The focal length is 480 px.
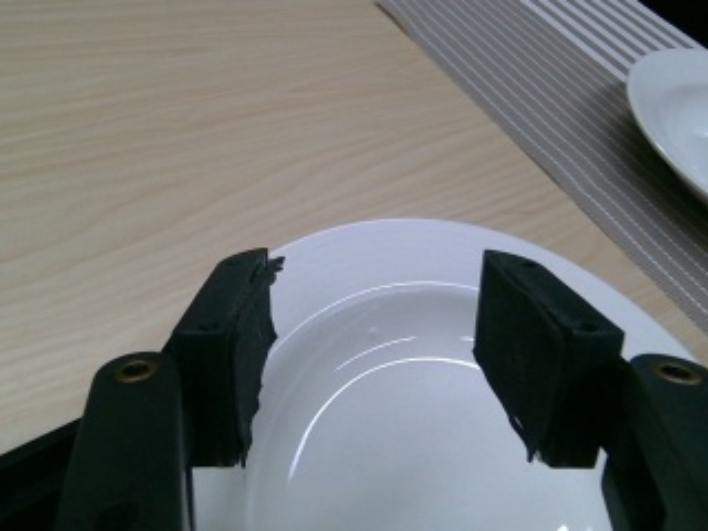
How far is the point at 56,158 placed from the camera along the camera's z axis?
0.234m

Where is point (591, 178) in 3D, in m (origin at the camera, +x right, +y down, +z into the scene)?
(0.153, -0.056, 0.314)

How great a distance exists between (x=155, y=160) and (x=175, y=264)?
68 mm

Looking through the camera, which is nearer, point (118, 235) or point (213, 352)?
point (213, 352)

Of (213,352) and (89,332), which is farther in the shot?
(89,332)

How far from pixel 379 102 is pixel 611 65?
0.235 m

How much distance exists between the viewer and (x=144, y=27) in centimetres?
31.2

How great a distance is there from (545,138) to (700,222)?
0.109m

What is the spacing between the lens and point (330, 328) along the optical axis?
17.8 cm

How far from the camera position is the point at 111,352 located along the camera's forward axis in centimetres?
18.5

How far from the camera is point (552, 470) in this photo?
0.183m

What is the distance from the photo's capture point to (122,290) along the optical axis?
0.201m

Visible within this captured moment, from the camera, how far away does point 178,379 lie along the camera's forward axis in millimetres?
64

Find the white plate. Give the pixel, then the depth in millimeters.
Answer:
(397, 408), 185 millimeters

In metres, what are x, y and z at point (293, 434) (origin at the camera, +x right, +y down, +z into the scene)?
(-0.021, 0.058, 0.165)

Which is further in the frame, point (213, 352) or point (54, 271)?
point (54, 271)

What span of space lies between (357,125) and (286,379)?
185 mm

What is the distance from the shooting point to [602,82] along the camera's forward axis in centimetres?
39.3

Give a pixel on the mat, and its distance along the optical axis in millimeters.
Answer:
(576,122), 350 millimeters
